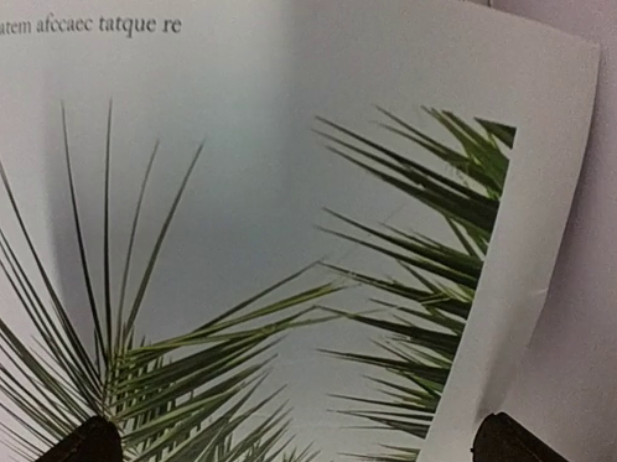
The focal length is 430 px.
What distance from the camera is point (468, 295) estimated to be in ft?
0.30

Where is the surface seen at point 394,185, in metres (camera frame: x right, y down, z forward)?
(0.017, -0.009, 0.083)

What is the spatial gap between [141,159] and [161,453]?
0.08m

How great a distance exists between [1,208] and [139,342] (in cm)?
4.8

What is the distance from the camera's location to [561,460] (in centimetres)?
6.8

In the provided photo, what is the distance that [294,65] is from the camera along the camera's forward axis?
0.253ft

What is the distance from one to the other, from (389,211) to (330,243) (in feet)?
0.04

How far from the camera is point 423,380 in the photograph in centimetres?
9.7

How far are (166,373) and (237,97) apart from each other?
6.7 centimetres

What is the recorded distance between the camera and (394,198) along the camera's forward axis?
0.08 metres

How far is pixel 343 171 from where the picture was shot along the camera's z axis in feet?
0.27

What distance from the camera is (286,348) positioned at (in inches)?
3.73

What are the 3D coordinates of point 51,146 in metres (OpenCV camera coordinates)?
(-0.057, -0.019, 0.082)

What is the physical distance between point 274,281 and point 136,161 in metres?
0.04

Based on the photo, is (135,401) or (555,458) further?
(135,401)

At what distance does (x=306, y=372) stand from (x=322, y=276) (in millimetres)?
25

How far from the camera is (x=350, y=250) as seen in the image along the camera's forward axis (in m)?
0.09

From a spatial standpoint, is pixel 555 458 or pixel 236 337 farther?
pixel 236 337

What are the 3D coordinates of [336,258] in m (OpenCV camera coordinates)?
(0.006, 0.006, 0.088)

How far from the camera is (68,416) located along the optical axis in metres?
0.10
